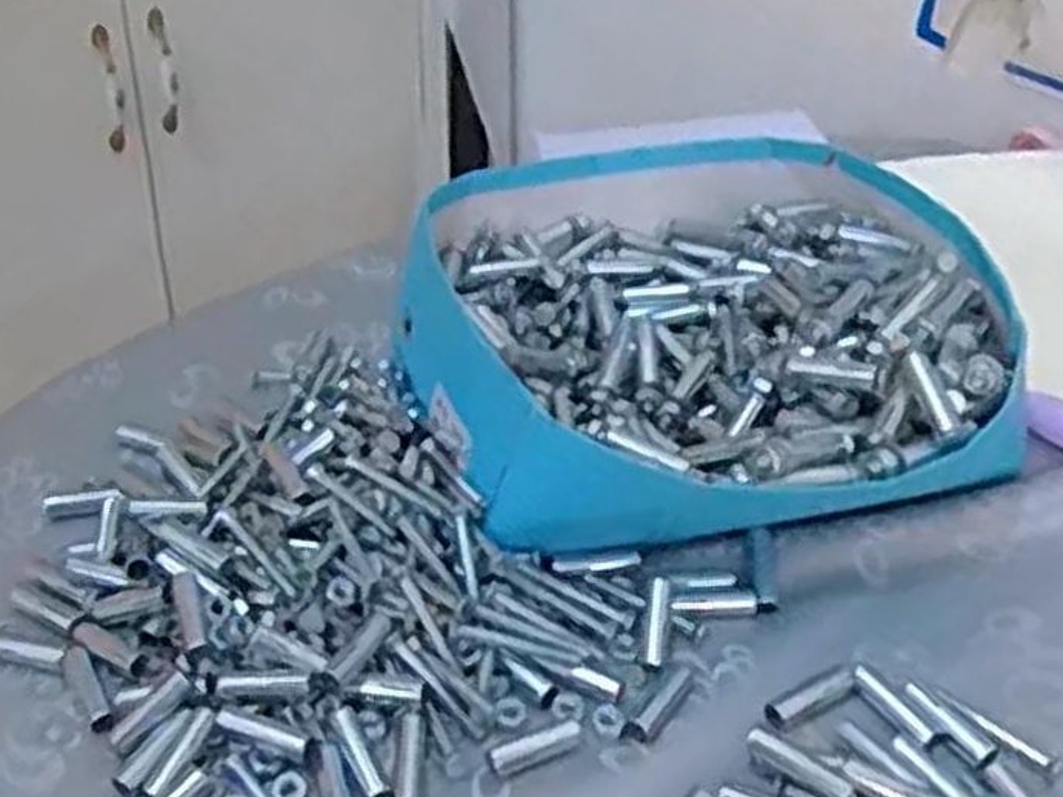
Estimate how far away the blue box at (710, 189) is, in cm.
61.7
